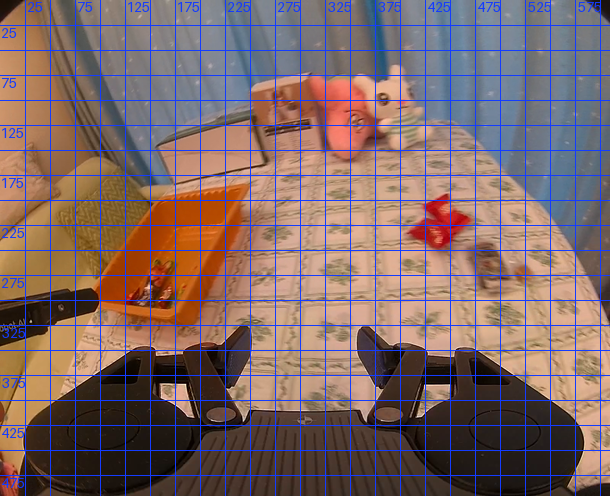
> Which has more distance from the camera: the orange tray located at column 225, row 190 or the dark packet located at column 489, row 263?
The orange tray is the farther one.
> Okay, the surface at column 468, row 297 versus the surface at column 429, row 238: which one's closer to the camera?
The surface at column 468, row 297, it seems.
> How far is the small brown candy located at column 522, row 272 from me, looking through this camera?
Close to 28.5 centimetres.
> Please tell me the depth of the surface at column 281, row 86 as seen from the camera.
Around 52.4 centimetres.
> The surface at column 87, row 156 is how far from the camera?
The camera is 123.6 centimetres from the surface at column 87, row 156.
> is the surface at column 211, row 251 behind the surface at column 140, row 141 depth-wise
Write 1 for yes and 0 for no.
0
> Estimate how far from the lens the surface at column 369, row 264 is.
Around 36.9 centimetres.
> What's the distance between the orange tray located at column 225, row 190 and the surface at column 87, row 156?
Estimated: 147.2 centimetres.
